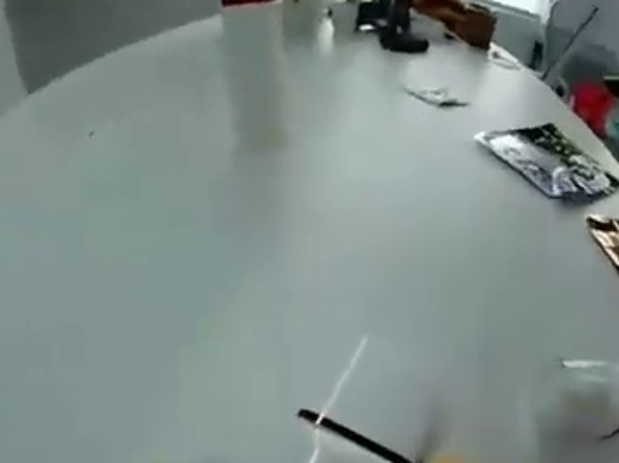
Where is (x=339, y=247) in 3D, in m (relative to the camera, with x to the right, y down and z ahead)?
(0.016, 0.009, 0.200)

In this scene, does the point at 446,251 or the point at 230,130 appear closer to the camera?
the point at 446,251

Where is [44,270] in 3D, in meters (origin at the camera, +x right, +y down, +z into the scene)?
(-0.171, 0.017, 0.191)

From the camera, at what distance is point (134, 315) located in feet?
0.537

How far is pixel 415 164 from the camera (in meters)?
0.275

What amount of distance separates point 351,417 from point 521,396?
0.257 feet

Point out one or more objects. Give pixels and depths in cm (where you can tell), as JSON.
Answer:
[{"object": "small white bottle", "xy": [618, 396]}, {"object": "white table", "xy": [73, 320], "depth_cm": 16.1}]

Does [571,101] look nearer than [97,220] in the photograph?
No

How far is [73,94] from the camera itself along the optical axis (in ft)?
1.755

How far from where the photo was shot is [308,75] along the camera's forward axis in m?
0.471

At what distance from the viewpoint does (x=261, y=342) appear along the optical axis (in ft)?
0.501

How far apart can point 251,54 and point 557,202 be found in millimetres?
262

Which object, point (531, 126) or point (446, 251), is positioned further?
point (531, 126)

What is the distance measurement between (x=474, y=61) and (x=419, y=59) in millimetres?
158

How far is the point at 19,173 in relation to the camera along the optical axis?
31.0 cm

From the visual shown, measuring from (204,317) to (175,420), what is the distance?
52 millimetres

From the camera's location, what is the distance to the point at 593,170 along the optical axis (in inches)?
11.62

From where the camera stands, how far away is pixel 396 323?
0.161 m
